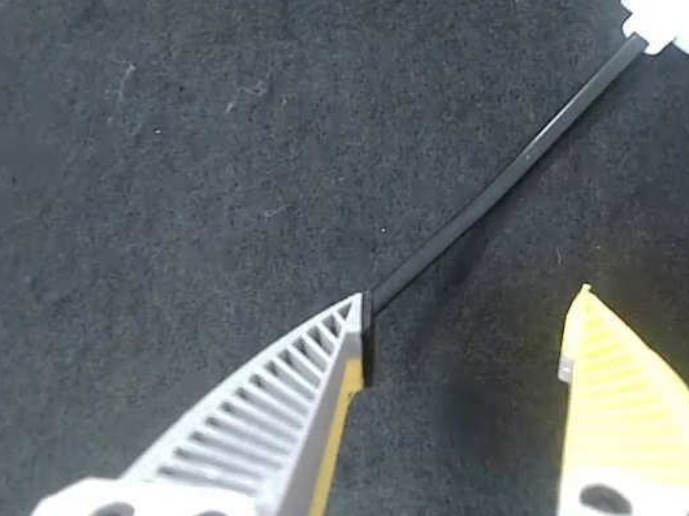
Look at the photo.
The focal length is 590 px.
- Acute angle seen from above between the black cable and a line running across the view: 43°
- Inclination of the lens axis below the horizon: 74°
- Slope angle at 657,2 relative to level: 52°
